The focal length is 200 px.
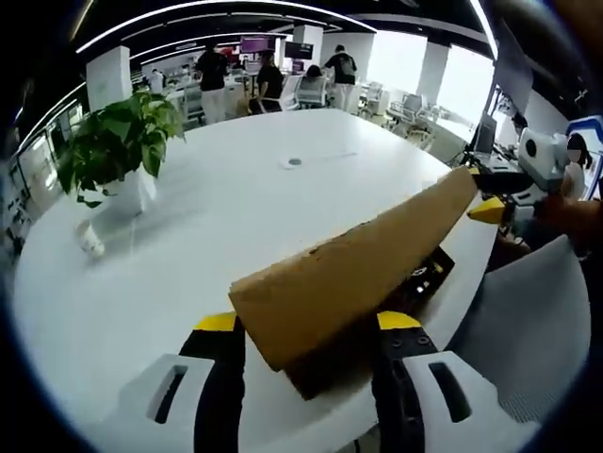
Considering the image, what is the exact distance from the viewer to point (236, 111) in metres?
2.61

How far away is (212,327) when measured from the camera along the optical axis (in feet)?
0.27

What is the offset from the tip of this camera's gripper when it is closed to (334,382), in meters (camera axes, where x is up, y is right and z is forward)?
(-0.166, 0.039, 0.083)

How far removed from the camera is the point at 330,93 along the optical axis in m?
3.23

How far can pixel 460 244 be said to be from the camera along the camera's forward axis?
0.41m

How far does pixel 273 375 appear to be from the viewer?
21.0 centimetres

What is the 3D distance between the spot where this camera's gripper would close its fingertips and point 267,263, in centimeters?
22.4

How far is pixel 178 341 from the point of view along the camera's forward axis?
21.7 cm

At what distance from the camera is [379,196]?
50.4 cm

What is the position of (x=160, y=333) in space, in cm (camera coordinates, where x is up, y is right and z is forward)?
(-17.4, -23.5, 21.6)

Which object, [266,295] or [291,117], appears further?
[291,117]

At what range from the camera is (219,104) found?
2.19m

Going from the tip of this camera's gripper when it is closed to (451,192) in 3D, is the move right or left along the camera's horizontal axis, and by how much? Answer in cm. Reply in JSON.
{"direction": "right", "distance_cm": 14.8}

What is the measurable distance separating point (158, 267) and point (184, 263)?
0.06 m

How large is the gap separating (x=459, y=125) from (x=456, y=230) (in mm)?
3412

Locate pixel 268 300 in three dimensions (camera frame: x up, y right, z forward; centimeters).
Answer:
(-3.4, -1.8, 8.4)

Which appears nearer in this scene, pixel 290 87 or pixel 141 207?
pixel 141 207

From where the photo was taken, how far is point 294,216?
0.42 meters

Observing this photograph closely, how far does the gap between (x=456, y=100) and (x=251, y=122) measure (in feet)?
15.91

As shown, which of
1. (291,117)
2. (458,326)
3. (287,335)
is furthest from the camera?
(291,117)

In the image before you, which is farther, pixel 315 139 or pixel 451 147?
pixel 451 147

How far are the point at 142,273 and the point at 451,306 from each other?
60.8 centimetres

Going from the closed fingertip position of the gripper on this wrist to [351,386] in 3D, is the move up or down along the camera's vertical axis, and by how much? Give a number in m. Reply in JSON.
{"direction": "down", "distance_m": 0.174}

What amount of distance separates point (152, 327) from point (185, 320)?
7.0cm

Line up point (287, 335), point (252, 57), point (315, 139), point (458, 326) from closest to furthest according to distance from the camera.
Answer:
point (287, 335) < point (458, 326) < point (315, 139) < point (252, 57)

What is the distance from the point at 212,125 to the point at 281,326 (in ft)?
3.42

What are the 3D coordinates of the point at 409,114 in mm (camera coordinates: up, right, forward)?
(2262, 2092, 3272)
